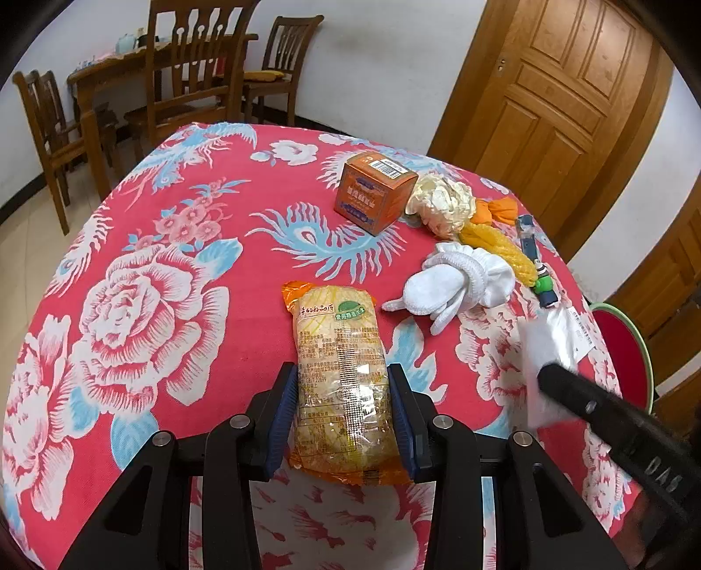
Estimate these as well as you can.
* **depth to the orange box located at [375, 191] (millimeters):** 182
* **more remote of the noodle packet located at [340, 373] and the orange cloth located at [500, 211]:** orange cloth
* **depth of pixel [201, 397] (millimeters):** 112
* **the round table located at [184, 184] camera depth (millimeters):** 205
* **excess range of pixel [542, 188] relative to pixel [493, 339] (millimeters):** 958
